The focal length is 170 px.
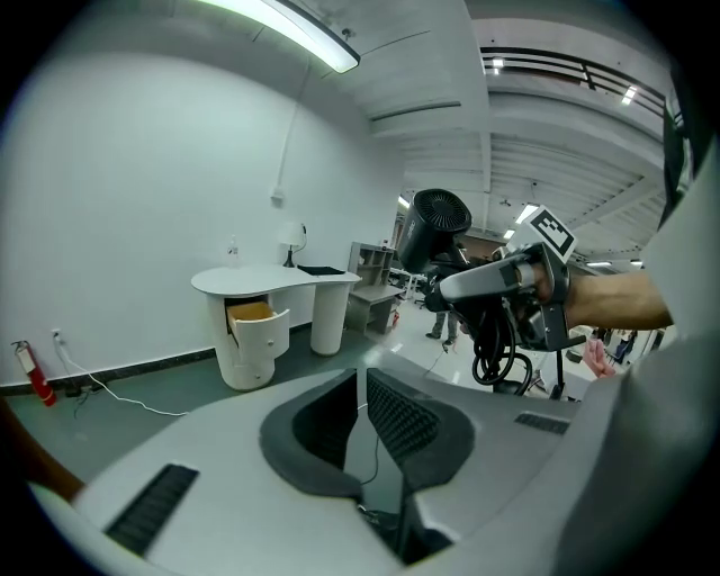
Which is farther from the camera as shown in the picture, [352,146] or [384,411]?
[352,146]

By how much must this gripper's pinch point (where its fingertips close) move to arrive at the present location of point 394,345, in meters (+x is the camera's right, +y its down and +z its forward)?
(0.497, 0.778, 2.193)

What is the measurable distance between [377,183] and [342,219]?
2.597ft

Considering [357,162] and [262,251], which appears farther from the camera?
[357,162]

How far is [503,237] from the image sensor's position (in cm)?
379.5

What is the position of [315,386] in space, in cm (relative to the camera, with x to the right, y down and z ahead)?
(-2.3, 5.3, 8.2)

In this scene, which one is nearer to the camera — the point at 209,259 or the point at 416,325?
the point at 209,259

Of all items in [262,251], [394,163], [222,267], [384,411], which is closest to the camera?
[384,411]

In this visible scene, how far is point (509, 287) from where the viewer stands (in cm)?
11.9

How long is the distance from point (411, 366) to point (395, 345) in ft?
2.16

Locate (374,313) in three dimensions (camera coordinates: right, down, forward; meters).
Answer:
(0.235, 0.395, 2.543)

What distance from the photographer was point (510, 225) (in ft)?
10.85

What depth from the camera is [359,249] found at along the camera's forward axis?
2.00 metres

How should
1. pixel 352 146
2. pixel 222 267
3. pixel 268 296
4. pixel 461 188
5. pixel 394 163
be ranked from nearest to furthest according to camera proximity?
pixel 268 296 → pixel 222 267 → pixel 352 146 → pixel 394 163 → pixel 461 188

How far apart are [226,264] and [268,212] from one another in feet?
1.70

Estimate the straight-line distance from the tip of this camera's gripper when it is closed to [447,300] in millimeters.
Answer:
92

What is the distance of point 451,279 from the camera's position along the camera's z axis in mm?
143

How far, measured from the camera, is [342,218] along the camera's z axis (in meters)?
1.77

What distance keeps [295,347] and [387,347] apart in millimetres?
1249

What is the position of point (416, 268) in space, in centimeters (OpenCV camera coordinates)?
(7.8, -2.6, 22.1)

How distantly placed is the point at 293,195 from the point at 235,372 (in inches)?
55.37

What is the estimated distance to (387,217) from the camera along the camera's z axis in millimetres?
2419

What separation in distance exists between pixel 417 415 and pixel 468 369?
8.805ft

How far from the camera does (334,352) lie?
1540 millimetres

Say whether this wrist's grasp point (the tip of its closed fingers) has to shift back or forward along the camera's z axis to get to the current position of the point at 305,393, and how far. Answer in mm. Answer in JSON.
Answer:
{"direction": "back", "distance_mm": 36}

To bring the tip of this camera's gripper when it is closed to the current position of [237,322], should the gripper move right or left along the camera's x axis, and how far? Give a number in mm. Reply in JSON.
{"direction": "left", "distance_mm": 491}

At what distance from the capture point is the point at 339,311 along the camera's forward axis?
1.43 metres
